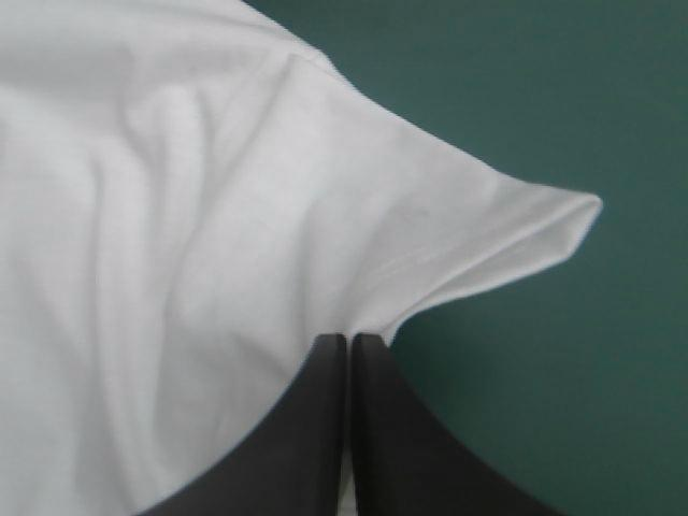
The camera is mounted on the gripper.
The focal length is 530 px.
How much further away from here is the T-shirt at x=161, y=216 than the spot at x=458, y=498?
=> Depth difference is 148 mm.
Distance of the sleeve at x=506, y=225 from the lens?
=> Its depth is about 204 mm.
Please identify which of the spot at x=409, y=476 and the spot at x=67, y=262 is nearest the camera.
=> The closer one is the spot at x=409, y=476.
Looking at this photo, what's the depth of the spot at x=459, y=194?
=> Roughly 207 mm from the viewpoint.
What's the camera's distance to the spot at x=156, y=262?
=> About 209 mm.
What distance separates the spot at x=340, y=25 from the camera?
=> Roughly 230 mm.
